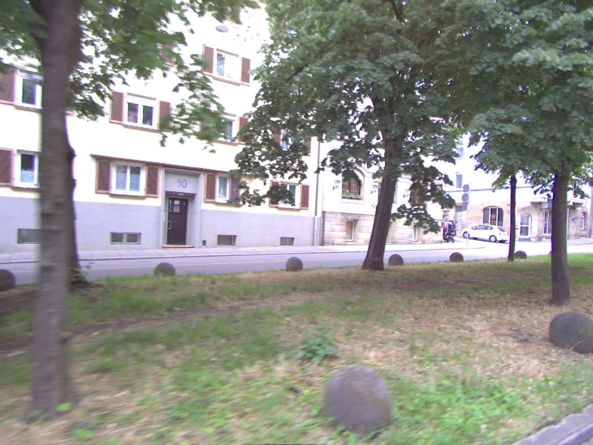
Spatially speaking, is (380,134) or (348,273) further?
(348,273)

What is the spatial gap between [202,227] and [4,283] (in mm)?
11398

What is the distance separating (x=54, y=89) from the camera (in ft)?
8.56

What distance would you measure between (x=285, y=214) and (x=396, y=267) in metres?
11.1

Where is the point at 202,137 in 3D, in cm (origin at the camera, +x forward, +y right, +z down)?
(388, -101, -87)

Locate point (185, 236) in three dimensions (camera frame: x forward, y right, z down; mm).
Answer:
(18173, -5556, 688)

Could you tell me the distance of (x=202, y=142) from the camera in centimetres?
403

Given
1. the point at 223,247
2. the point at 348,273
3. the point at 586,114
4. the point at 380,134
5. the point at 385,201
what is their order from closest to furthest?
the point at 586,114, the point at 380,134, the point at 348,273, the point at 385,201, the point at 223,247

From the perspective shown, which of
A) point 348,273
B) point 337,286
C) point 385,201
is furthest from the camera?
point 385,201

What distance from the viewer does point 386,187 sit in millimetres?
9798

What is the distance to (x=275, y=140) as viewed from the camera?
25.4 ft

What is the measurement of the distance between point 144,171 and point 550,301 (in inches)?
617

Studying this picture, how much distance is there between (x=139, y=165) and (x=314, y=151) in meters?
9.77

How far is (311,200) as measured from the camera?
846 inches

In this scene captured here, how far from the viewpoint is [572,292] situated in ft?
23.3

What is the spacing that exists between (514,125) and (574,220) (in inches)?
1743

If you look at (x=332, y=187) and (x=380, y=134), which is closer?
(x=380, y=134)

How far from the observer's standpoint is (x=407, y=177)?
5650 mm

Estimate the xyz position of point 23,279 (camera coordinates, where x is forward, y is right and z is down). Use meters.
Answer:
(7.60, -5.79, 1.16)

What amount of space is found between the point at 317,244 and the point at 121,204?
1026 cm

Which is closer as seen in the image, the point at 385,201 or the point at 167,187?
the point at 385,201

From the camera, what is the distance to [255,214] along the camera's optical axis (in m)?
19.6

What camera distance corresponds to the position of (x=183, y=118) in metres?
3.30
